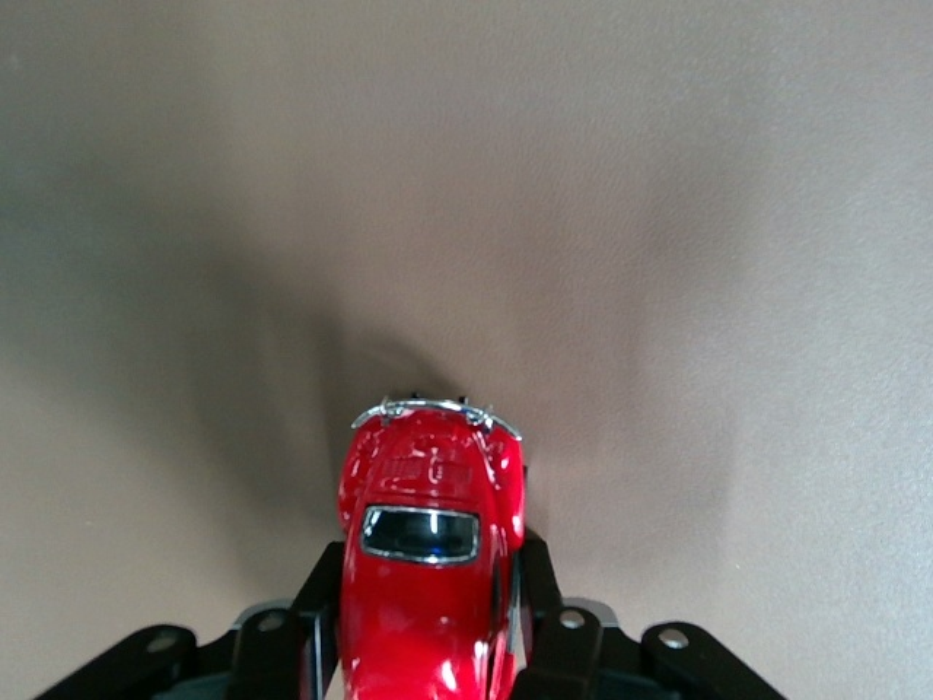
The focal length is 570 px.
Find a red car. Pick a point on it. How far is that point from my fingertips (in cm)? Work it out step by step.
Where the fingertips would meet: at (435, 569), depth ≈ 16.4 cm
Red car: at (432, 481), depth ≈ 13.0 cm
Ahead = object depth - fingertip depth = 13.0 - 16.4 = -3.4 cm
Right of the fingertips ≈ 0.1 cm
Down from the fingertips ≈ -3.3 cm
Distance = √(ahead² + right² + down²) = √((-3.4)² + 0.1² + (-3.3)²) = 4.7 cm
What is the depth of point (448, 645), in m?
0.12
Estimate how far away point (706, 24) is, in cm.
11.4
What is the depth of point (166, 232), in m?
0.15
